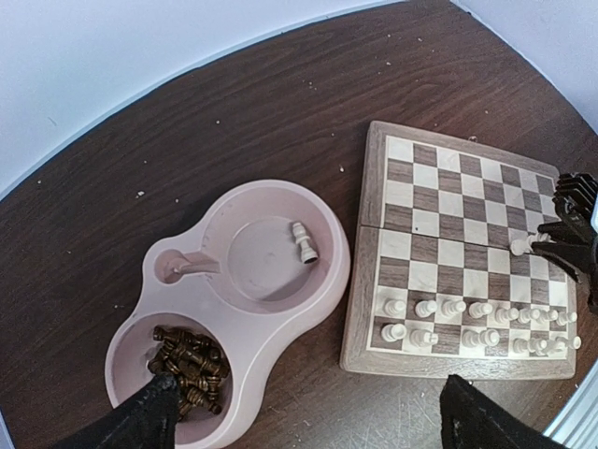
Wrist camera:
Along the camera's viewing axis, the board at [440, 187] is 333 mm out.
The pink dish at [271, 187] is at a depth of 305 mm.
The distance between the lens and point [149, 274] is 270 mm.
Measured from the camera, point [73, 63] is 319 mm away.
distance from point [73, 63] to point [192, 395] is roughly 460 mm
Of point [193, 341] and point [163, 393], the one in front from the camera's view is point [163, 393].
